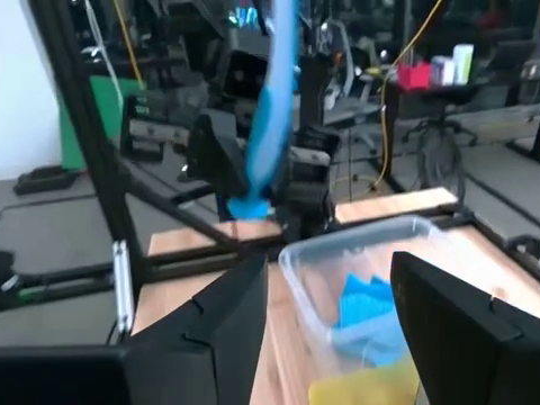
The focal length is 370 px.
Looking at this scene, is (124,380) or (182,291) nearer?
(124,380)

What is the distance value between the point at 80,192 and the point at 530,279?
10.635 feet

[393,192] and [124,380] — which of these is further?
[393,192]

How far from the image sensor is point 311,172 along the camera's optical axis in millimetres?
337

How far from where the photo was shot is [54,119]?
347.5 cm

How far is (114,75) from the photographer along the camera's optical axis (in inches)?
131.09

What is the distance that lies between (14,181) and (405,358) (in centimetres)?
384.7

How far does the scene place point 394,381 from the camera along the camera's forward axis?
46.6cm

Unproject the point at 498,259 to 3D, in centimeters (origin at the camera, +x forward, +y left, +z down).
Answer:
(68.9, -45.9, 11.4)

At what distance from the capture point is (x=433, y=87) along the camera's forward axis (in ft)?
7.43

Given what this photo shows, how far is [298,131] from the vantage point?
0.32 m

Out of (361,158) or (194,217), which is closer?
(194,217)

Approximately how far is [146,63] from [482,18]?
10.652 ft

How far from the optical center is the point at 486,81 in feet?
7.67

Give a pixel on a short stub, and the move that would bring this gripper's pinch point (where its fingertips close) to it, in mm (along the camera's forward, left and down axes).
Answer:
(249,208), offset (155, 34, -14)

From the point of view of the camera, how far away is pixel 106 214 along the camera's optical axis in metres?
0.65

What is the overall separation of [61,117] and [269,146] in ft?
12.39

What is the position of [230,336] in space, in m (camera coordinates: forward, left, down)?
(0.068, 0.007, 0.025)
